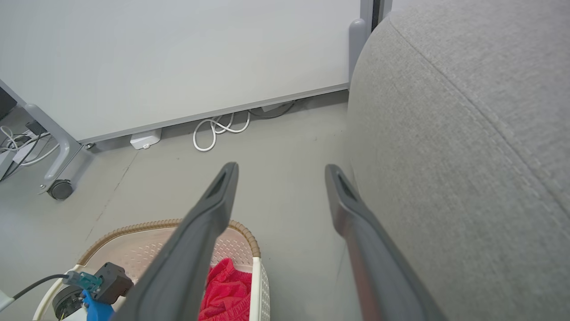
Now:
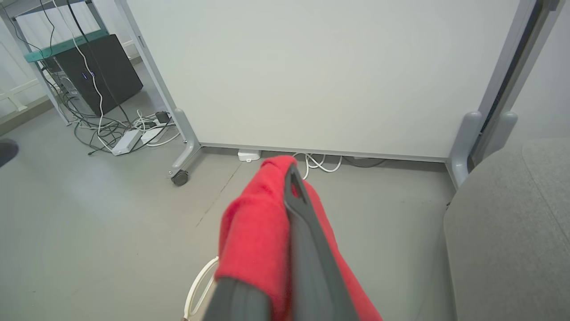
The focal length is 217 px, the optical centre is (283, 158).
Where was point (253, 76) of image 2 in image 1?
[96, 31]
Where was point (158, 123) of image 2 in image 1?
[34, 135]
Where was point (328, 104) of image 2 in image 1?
[203, 47]
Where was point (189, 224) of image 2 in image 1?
[79, 239]
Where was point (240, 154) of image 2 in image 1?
[134, 141]
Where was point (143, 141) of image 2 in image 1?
[16, 161]
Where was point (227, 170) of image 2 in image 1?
[121, 164]
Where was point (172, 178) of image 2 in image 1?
[48, 192]
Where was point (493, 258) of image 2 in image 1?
[378, 147]
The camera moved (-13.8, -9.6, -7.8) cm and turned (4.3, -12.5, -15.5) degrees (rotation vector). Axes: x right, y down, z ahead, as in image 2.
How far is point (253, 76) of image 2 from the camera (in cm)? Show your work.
In image 1: (96, 31)
Lens distortion: too large to triangulate
Depth: about 65.9 cm
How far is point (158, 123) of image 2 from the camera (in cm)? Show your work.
In image 1: (34, 135)
Lens distortion: too large to triangulate
Depth: about 127.8 cm
